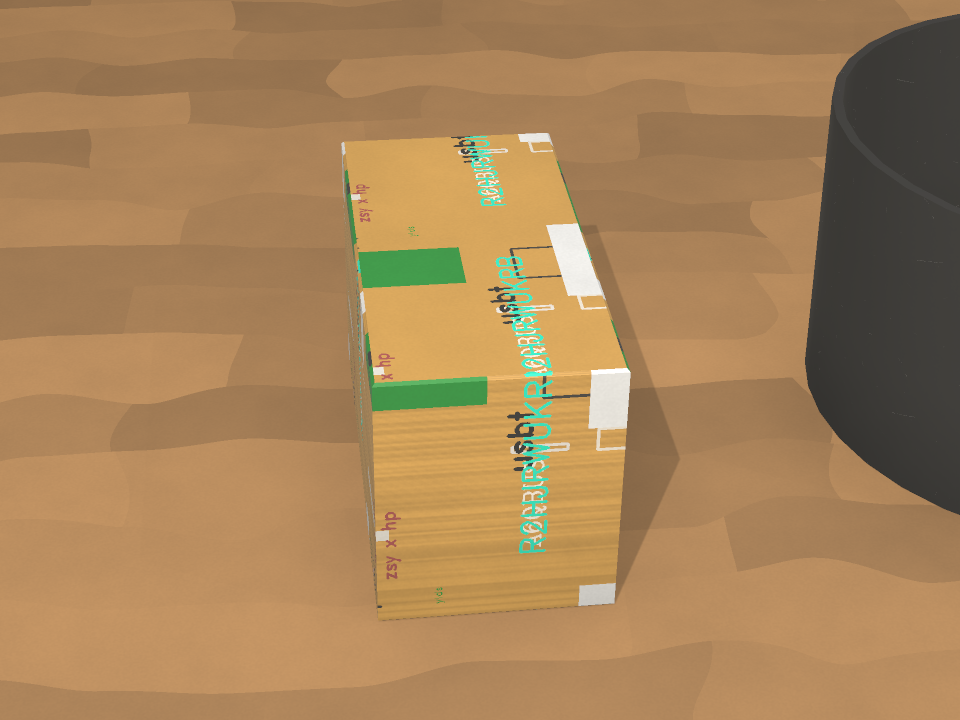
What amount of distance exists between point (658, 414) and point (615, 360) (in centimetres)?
11.8

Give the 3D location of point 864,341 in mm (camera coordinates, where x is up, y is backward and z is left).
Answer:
(5, -521, -113)

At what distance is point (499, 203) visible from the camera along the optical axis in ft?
1.671

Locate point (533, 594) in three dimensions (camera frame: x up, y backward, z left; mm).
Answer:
(-63, -476, -14)

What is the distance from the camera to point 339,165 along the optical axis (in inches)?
27.36

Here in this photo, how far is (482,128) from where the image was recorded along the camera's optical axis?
72.4cm

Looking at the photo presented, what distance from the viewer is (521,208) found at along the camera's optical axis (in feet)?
1.664

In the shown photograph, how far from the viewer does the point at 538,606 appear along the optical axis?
479mm

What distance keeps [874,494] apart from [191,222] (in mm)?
275

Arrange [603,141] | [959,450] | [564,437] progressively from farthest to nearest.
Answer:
[603,141], [959,450], [564,437]

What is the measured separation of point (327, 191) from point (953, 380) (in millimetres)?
272

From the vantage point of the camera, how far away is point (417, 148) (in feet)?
1.764

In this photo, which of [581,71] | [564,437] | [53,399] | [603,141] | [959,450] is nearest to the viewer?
[564,437]

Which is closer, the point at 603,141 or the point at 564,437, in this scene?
the point at 564,437

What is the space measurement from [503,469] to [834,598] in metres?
0.104

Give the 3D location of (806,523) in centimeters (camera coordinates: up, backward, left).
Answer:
(-4.7, -51.2, -9.4)

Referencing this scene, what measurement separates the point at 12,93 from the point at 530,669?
0.403 meters

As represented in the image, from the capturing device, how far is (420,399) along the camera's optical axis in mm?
436

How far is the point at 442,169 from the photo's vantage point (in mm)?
526

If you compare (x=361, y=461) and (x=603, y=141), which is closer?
(x=361, y=461)

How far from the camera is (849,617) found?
479mm

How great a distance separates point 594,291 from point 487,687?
10.7 cm

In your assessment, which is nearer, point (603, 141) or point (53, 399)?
point (53, 399)
